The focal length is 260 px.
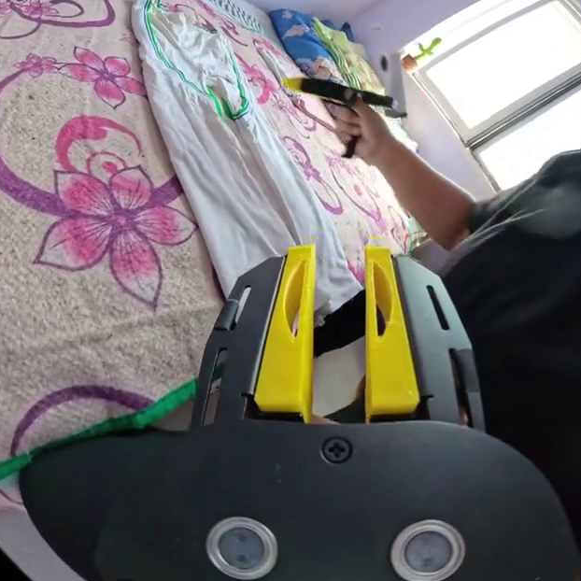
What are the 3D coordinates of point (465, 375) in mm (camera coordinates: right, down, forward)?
(48, 26, 63)

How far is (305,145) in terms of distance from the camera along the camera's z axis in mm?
634

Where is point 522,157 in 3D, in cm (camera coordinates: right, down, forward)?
(149.7, -83.8, 110.9)

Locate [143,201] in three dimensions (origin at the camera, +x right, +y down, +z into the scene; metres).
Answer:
(-0.144, -0.078, 0.225)

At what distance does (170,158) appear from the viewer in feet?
0.899

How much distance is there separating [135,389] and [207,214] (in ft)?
0.600

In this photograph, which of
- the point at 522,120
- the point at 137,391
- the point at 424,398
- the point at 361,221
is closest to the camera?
the point at 424,398

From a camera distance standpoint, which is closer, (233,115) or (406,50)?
(233,115)

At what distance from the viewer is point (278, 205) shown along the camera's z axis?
0.392 m

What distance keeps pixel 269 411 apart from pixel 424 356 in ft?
0.153

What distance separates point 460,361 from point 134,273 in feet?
0.740

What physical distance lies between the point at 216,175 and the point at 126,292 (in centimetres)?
18.2

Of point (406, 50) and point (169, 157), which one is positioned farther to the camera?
point (406, 50)

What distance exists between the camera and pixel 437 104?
4.096 ft

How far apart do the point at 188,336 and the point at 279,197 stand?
0.839ft

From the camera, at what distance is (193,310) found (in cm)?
24.2

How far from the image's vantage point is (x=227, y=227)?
289 millimetres

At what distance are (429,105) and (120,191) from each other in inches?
71.46

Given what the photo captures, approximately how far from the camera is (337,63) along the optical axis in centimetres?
103.7

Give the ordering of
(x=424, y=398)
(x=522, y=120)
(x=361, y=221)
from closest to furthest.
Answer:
(x=424, y=398), (x=361, y=221), (x=522, y=120)

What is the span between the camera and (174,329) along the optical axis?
224 millimetres

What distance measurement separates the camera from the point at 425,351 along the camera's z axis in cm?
7.0

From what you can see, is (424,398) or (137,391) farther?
(137,391)
